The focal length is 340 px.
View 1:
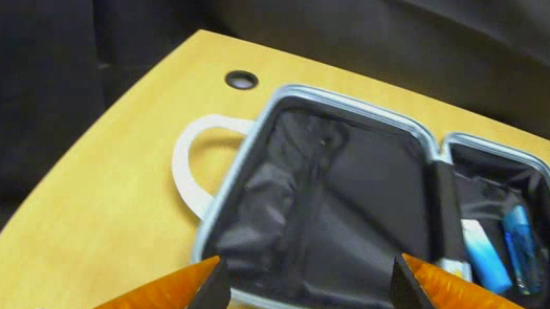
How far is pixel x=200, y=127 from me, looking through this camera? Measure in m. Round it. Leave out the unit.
0.32
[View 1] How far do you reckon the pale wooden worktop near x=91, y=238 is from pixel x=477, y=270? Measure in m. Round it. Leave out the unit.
0.39
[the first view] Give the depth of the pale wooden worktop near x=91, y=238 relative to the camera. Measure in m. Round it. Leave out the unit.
0.26
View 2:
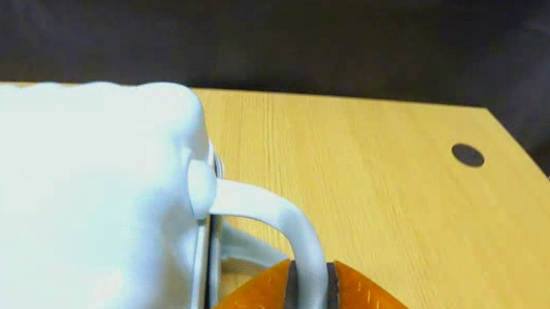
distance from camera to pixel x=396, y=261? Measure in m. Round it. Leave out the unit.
0.29
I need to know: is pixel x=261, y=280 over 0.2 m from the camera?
No
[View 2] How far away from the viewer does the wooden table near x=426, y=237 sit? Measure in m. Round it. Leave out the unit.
0.31
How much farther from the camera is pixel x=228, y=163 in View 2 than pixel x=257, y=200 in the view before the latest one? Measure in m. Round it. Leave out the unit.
0.08
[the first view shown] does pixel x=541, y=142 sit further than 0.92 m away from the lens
No
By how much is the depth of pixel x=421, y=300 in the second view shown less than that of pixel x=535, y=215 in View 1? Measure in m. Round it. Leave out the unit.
0.11
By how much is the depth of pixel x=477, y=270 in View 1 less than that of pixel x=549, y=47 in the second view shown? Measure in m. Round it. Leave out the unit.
0.10
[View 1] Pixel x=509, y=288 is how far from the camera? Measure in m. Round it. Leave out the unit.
0.30
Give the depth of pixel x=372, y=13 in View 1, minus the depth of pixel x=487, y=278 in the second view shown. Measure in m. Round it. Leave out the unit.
0.22
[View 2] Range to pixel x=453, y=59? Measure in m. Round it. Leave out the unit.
0.42
